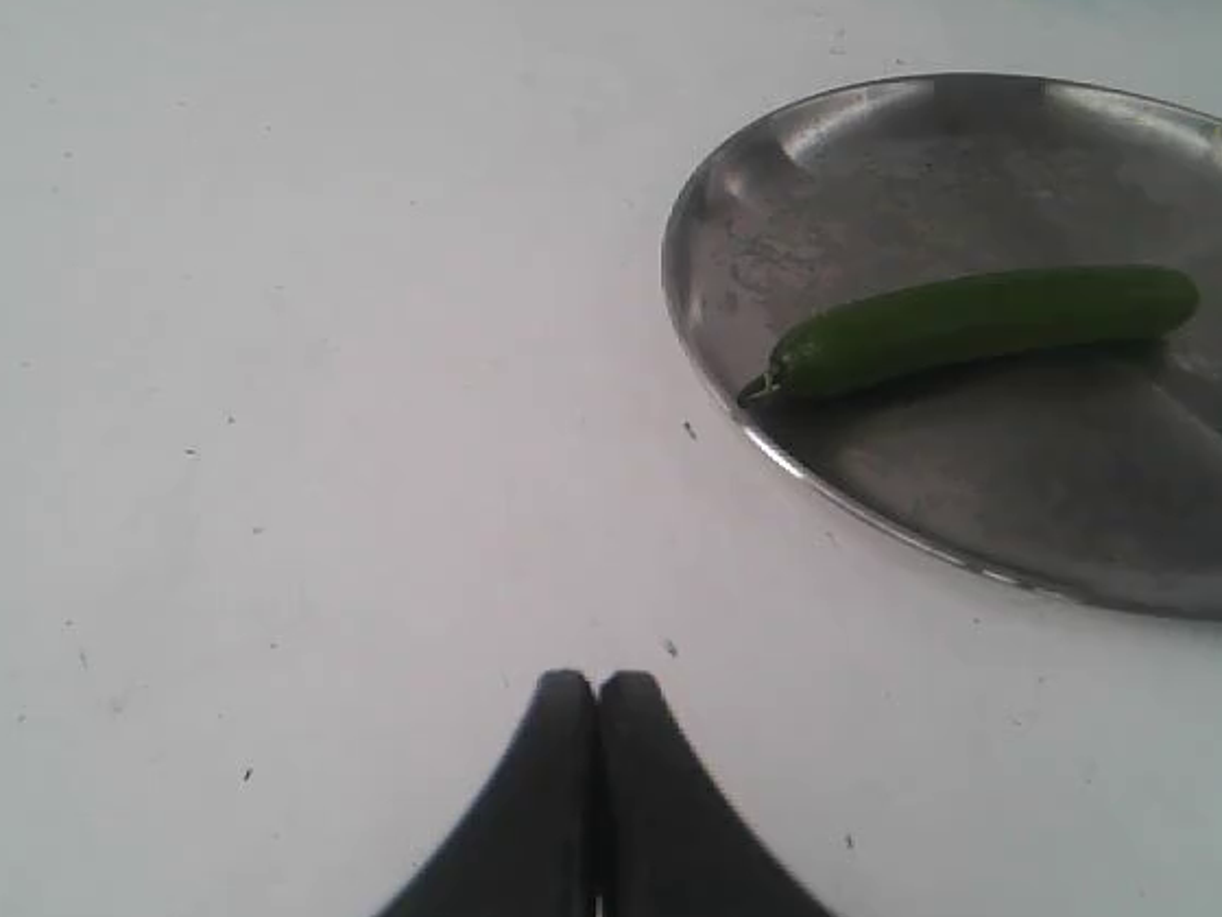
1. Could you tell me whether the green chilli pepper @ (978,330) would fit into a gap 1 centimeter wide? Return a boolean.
false
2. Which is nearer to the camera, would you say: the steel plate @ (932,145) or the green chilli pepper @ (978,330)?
The nearer one is the green chilli pepper.
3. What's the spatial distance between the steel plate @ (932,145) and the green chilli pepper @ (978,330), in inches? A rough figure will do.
It comes to 5 inches.
